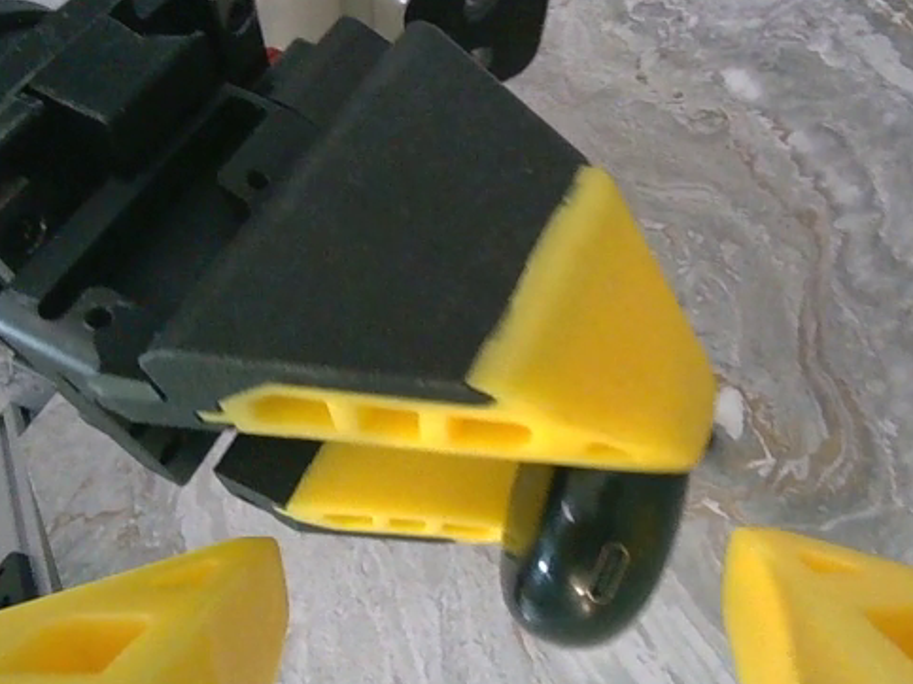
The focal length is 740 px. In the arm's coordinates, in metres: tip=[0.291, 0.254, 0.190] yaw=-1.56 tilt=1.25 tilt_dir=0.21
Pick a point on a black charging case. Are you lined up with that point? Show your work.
Black charging case: at (592, 564)
Going straight down, the gripper lands at: (551, 599)
Offset right in the image ≈ 0.006 m
Offset up in the image ≈ 0.003 m
Image right, in the arm's axes = (cos(yaw), sin(yaw)) = (cos(-1.56), sin(-1.56)) = (0.011, -1.000)
Image up, in the arm's axes = (-sin(yaw), cos(yaw)) = (1.000, 0.011)
Move = offset right × image right + offset up × image up = 0.006 × (0.011, -1.000) + 0.003 × (1.000, 0.011) = (0.003, -0.006) m
New position = tip + move = (0.291, 0.254) + (0.003, -0.006) = (0.294, 0.248) m
Length of the move = √(0.003² + (-0.006)²) = 0.007 m
Lined up (within 0.02 m)? 0.007 < 0.02, so yes
